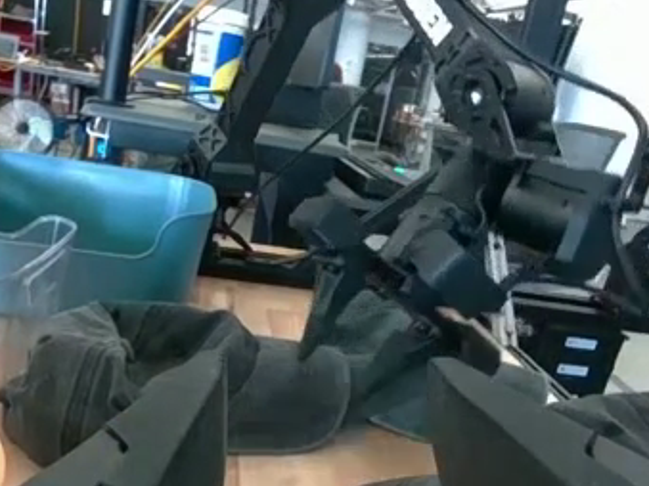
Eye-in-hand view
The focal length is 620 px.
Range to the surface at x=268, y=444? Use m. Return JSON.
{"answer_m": 0.353}
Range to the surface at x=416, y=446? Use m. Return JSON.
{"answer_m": 0.381}
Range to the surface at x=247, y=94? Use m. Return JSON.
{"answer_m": 0.650}
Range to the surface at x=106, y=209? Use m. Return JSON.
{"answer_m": 0.539}
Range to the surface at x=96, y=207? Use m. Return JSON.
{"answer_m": 0.538}
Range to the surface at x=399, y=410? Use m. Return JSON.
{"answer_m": 0.408}
